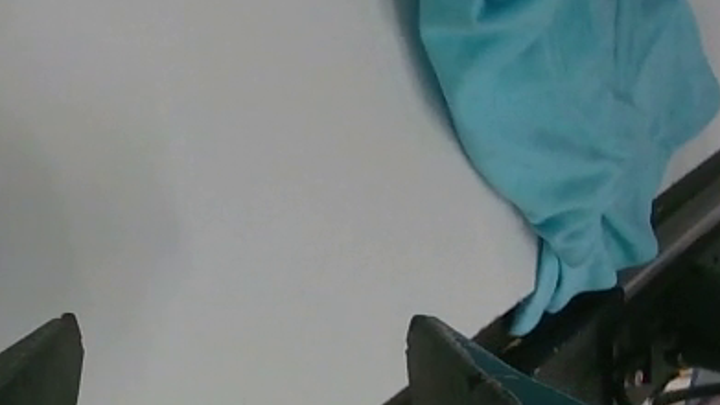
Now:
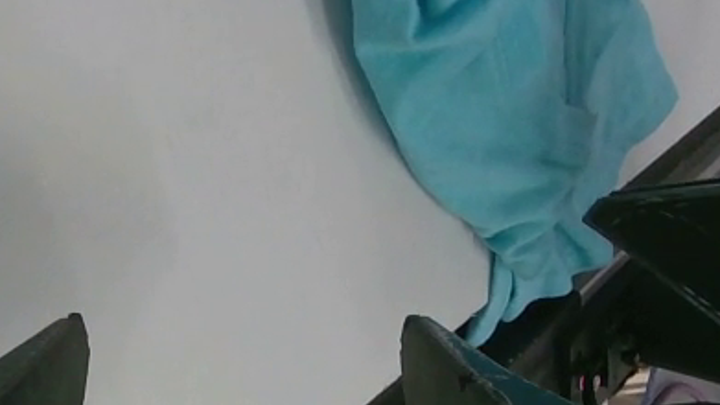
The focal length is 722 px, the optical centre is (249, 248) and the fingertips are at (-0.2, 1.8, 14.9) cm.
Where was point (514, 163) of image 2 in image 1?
[565, 152]
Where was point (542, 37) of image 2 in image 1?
[595, 30]
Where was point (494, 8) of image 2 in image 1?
out of view
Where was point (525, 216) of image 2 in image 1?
[574, 203]
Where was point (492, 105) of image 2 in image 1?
[546, 93]
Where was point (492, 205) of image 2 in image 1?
[542, 191]
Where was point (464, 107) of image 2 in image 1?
[521, 93]
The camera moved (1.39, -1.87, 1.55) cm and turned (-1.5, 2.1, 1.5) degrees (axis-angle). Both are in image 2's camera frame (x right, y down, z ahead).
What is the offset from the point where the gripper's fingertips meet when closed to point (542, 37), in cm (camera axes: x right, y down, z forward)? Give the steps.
In image 1: (595, 30)
Lens distortion: small
With the camera's turn undone = (595, 30) rotated by (1.5, -2.1, -1.5) degrees = (560, 4)
Disparity in y = 4 − 37 = -33 px
Pixels from centre = 4 − 248 = -244 px
Depth = (focal length × move down − pixels from centre × move ahead) ÷ disparity = (722 × (-1.87) − (-244) × 1.55) ÷ (-33) = (-1350.14 − (-378.2)) ÷ (-33) = -971.94 ÷ (-33) = 29.5 cm
Right of the camera ≈ 12.1 cm
Down from the camera ≈ -8.7 cm
From the fingertips = (right, down, depth) − fingertips = (12.1, -8.7, 29.5) − (-0.2, 1.8, 14.9) = (12.3, -10.5, 14.6) cm
Is that point where the fingertips would close? no
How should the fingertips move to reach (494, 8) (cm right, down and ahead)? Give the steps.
In image 1: out of view, so can't triangulate
Depth by eye ≈ 23.4 cm
Right of the camera = (x − centre x) × depth ÷ focal length = (494 − 249) × 23.4 ÷ 722 = 7.9 cm
Down from the camera = (y − centre y) × depth ÷ focal length = (8 − 248) × 23.4 ÷ 722 = -7.8 cm
From the fingertips = (right, down, depth) − fingertips = (7.9, -7.8, 23.4) − (-0.2, 1.8, 14.9) = (8.1, -9.6, 8.5) cm
Is that point where the fingertips would close? no
